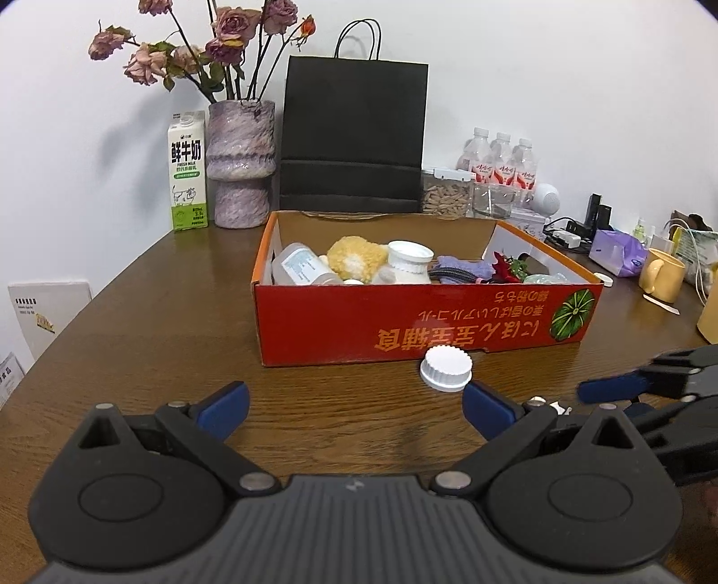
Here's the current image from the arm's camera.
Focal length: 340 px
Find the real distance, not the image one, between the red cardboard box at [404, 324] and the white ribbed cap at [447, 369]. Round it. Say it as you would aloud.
two inches

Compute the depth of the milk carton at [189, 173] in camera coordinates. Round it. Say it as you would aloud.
twenty-two inches

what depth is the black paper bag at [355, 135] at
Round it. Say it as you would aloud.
twenty-one inches

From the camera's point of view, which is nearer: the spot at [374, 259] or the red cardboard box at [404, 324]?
the red cardboard box at [404, 324]

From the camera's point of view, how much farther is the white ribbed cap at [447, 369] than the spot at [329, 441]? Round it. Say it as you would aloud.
two inches

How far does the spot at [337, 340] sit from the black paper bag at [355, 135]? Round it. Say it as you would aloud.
seventeen inches

